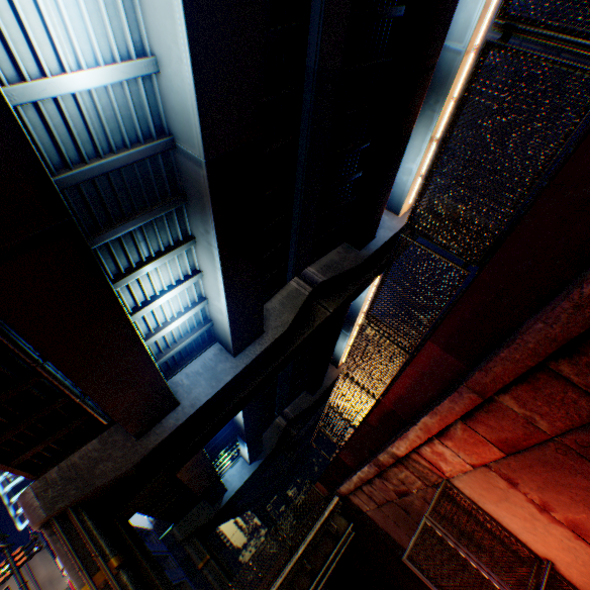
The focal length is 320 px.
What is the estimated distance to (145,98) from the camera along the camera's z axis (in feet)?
25.5

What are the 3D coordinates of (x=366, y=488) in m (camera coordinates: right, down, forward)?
(2.75, 7.50, 12.42)

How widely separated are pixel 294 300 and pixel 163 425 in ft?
30.4

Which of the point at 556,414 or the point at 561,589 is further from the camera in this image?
the point at 561,589

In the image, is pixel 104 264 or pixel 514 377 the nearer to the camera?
pixel 514 377

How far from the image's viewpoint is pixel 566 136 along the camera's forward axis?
10.6ft

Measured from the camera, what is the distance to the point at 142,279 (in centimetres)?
1110

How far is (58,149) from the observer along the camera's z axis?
711cm

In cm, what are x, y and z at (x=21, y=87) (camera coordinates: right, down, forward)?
(-491, -372, 586)

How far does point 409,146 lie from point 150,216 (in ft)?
60.0

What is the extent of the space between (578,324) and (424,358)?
9.40ft

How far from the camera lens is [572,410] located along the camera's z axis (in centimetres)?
455

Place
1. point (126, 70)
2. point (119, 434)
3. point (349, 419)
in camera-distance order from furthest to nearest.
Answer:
point (119, 434) → point (349, 419) → point (126, 70)

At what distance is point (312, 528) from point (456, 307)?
14.0 meters

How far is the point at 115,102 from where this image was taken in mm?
7349

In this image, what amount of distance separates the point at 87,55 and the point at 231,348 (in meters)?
11.9

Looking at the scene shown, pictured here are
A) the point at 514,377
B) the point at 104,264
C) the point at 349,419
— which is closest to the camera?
the point at 514,377

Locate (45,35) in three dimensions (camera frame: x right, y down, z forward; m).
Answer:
(-4.58, -4.76, 6.00)

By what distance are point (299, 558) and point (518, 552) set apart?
10.1 m

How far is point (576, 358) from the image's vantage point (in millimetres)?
4089

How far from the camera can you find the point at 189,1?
6.00 meters

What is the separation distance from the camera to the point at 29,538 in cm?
4181
